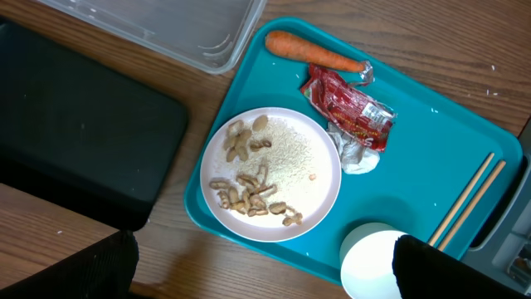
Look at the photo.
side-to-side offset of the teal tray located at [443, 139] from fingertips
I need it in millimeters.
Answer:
right by 250 mm
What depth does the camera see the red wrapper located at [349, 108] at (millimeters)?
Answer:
346 mm
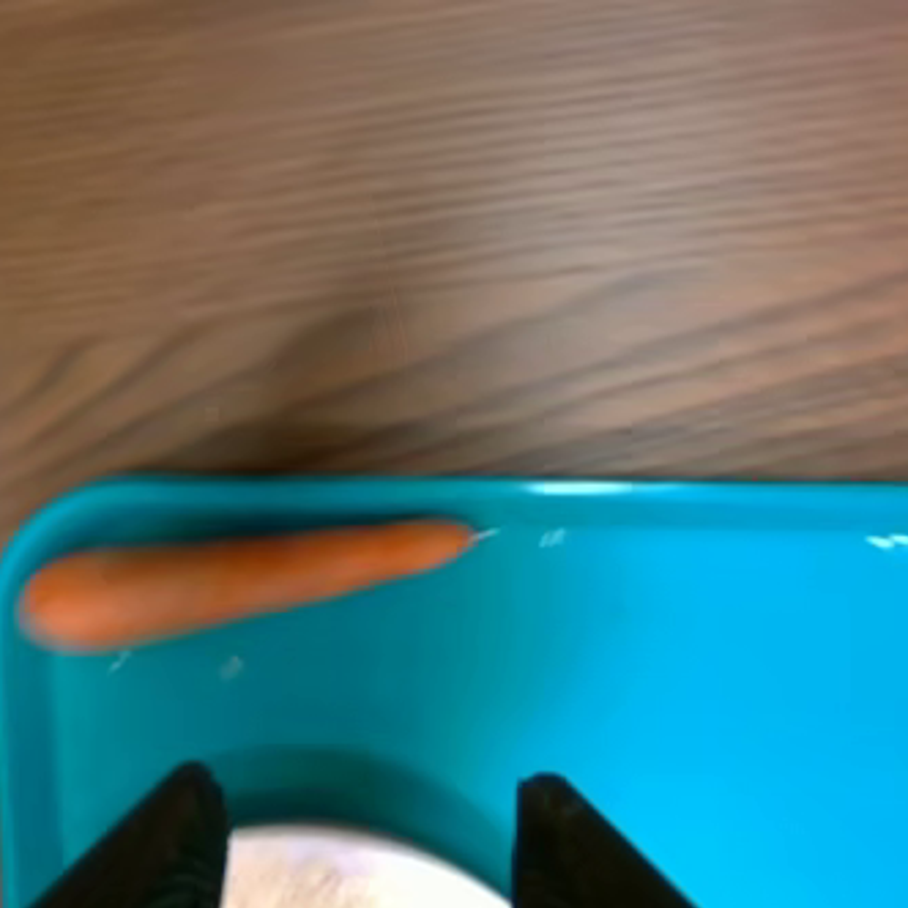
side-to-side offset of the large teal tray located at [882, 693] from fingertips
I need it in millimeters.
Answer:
right by 150 mm
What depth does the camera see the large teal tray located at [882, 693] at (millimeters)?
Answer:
257 mm
